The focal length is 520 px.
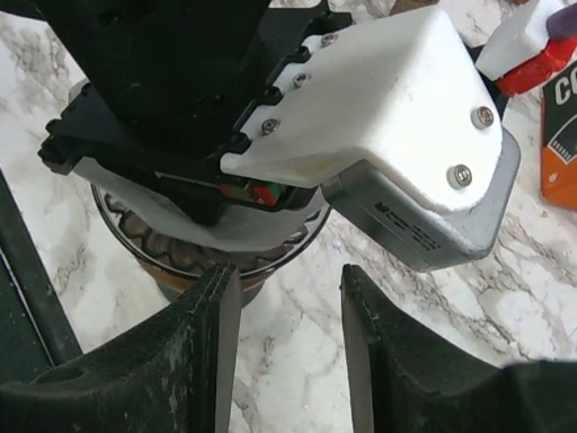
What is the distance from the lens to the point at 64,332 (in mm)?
386

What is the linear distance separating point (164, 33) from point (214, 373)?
0.088 metres

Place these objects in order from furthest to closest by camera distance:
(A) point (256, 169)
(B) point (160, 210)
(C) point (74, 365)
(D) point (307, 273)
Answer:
(D) point (307, 273), (B) point (160, 210), (A) point (256, 169), (C) point (74, 365)

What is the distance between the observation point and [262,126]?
0.477 feet

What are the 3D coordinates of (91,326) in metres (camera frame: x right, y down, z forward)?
(-0.147, 0.082, 0.389)

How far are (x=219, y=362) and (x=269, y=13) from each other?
0.400 ft

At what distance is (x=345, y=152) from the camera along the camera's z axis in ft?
0.386

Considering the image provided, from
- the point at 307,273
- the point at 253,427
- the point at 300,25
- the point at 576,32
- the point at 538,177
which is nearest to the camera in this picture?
the point at 576,32

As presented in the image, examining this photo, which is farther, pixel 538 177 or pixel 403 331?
pixel 538 177

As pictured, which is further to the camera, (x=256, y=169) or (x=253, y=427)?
(x=253, y=427)

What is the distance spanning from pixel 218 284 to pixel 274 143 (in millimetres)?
40

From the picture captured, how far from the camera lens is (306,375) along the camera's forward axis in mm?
403

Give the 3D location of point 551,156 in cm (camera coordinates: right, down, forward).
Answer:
(25.7, -5.8, 48.9)

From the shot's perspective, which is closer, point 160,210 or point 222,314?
point 222,314

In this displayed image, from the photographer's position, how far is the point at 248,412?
1.274 ft

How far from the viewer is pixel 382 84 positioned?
12.2cm

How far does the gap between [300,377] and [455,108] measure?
0.321 meters

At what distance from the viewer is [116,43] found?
13.8 centimetres

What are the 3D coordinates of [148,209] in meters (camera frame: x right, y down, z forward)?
(-0.052, -0.003, 0.192)

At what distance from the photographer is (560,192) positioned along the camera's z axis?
467mm

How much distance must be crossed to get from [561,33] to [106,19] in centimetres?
11.1

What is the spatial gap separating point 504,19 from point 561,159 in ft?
0.617

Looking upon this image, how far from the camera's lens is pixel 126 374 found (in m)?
0.072
